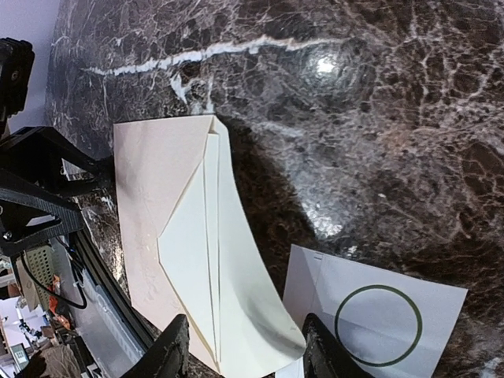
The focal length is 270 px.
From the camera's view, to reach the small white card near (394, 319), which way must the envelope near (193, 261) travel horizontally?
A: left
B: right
B
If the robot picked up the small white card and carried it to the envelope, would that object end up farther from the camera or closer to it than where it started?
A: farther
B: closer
A
